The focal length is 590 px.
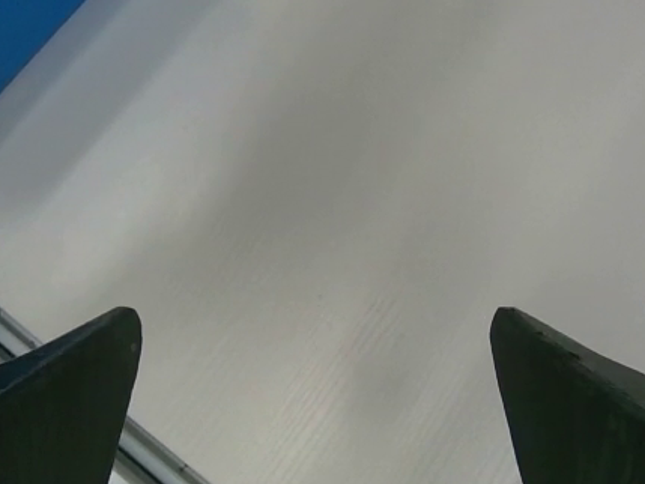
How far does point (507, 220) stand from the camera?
340mm

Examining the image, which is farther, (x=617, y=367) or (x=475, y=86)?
(x=475, y=86)

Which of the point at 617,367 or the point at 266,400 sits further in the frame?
the point at 266,400

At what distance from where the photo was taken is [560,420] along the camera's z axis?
0.353 feet

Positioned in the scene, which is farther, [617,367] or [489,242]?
[489,242]

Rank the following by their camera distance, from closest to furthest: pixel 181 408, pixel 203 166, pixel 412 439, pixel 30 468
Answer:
pixel 30 468 → pixel 412 439 → pixel 181 408 → pixel 203 166

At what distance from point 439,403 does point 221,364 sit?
130 millimetres

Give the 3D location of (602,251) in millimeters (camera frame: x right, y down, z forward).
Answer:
(157, 5, 328)

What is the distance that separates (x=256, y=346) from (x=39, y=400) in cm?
26.0

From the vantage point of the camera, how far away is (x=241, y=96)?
15.15 inches

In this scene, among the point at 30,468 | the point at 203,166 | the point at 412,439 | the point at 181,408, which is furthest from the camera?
the point at 203,166

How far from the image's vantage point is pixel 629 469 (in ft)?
0.274

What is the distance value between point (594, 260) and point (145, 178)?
0.280 m

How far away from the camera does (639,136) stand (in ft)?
1.100

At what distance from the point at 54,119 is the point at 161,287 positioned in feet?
0.478

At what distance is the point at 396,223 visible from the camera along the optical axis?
0.352m

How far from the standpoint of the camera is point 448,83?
362mm

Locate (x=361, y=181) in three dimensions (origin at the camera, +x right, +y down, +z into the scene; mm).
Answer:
(24, -37, 360)

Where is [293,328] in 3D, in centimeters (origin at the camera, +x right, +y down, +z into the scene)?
(-1.7, 5.1, 35.1)

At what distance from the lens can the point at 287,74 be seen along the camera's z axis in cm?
38.2

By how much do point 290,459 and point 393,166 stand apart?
18.3 cm

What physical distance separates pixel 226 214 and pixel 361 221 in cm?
8.6

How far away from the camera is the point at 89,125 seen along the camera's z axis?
40.1 cm
